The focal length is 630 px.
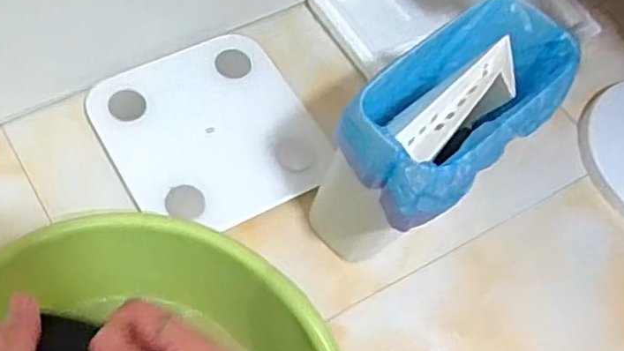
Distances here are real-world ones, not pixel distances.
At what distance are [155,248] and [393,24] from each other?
0.600 metres

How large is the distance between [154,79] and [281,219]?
0.288 m

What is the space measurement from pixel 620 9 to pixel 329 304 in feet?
2.393

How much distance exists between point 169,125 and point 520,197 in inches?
21.65

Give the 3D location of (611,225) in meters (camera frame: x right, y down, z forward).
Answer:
(0.416, 0.077, 1.000)

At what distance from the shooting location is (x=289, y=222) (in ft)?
2.919

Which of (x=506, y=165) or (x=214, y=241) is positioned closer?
(x=214, y=241)

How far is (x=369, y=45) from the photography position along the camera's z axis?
3.423ft

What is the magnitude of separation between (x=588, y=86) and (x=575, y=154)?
191 millimetres

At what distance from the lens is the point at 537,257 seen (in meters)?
1.031

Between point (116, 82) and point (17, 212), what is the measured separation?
24.8cm

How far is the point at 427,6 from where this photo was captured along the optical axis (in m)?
1.166

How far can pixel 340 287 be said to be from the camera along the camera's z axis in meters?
0.913

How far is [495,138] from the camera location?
711mm

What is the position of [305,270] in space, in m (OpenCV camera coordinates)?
(-0.011, 0.135, 0.901)

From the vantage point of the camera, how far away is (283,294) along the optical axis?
665 millimetres

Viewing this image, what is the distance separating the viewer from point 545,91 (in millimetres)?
755

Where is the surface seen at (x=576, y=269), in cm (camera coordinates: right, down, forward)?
(37.5, 14.2, 100.1)

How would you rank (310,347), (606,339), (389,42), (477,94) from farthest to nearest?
(389,42)
(606,339)
(477,94)
(310,347)

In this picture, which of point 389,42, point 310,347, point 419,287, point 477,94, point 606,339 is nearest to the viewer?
point 310,347

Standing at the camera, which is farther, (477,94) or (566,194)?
(566,194)

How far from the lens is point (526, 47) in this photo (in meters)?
0.819

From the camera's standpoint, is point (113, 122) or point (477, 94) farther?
point (113, 122)
